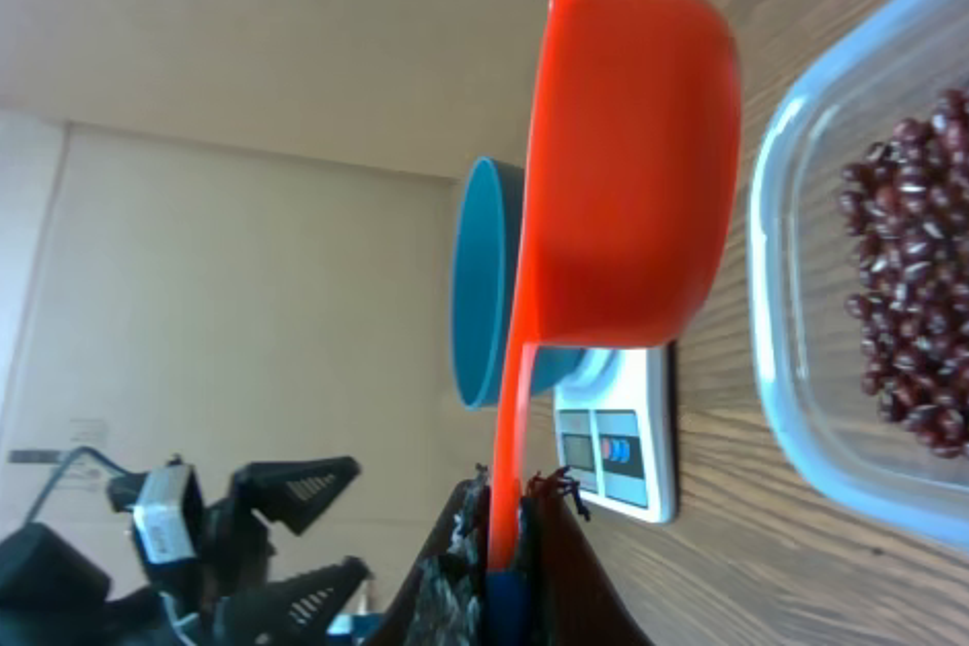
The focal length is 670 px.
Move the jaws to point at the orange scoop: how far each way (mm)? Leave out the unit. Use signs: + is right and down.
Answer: (16, -56)
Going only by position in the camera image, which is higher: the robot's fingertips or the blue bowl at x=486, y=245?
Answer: The blue bowl at x=486, y=245
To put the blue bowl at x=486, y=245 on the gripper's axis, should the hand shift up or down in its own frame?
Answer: down
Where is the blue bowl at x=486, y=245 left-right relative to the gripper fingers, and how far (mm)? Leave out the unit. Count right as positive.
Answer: -33
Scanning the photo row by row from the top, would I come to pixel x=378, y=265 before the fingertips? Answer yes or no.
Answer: Yes
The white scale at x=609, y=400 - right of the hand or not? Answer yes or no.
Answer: Yes
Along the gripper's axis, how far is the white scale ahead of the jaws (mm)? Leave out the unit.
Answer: 275
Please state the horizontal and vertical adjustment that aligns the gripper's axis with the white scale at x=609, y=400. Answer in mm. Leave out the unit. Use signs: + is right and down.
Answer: (51, 174)
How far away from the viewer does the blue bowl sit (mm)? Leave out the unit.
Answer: 518
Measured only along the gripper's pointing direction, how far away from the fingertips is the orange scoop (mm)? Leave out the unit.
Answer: 26
